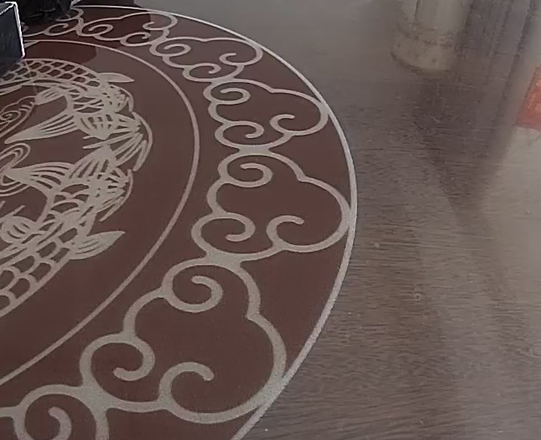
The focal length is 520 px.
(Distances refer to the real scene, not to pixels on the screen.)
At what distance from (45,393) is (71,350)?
13mm

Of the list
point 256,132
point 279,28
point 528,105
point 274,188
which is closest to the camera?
point 274,188

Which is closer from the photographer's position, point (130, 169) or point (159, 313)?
point (159, 313)

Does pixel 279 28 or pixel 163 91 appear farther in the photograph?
pixel 279 28

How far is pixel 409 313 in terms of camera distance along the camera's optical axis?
13.5 centimetres

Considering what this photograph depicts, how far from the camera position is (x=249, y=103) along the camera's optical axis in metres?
0.203

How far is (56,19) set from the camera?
268 mm

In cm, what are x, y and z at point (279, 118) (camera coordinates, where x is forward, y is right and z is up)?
(19.6, 0.4, 3.9)

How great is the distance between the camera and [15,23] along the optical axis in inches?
8.27

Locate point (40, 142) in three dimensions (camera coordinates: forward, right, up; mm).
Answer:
(180, -86, 32)

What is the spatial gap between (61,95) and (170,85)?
1.87 inches

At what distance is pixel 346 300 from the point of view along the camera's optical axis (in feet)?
0.449

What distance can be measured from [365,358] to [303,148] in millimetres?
85

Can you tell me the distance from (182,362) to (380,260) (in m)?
0.065

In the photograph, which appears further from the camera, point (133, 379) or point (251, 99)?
point (251, 99)

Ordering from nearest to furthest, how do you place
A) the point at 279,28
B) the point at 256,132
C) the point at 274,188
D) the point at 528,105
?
1. the point at 274,188
2. the point at 256,132
3. the point at 528,105
4. the point at 279,28

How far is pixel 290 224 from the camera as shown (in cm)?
15.6

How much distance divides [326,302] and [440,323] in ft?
0.106

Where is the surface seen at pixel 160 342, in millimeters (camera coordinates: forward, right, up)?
(124, -28, -30)

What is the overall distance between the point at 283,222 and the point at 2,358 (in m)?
0.090

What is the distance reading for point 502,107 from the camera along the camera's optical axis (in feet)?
0.730

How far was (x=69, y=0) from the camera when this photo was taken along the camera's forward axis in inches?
10.42

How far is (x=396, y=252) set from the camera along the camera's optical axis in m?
0.151
